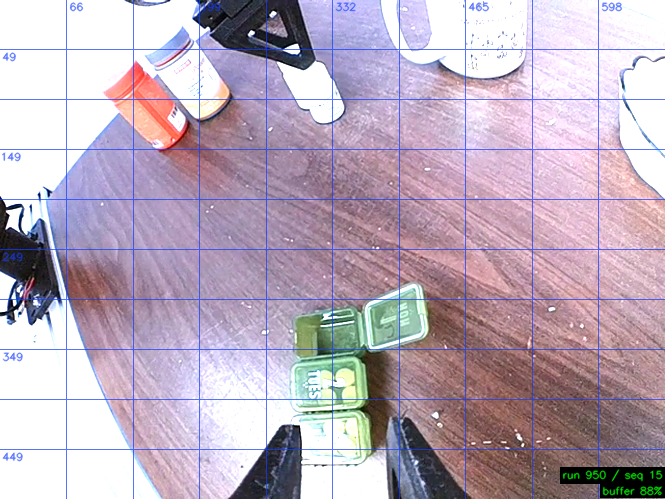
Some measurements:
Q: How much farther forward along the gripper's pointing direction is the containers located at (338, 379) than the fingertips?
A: 7.1 centimeters.
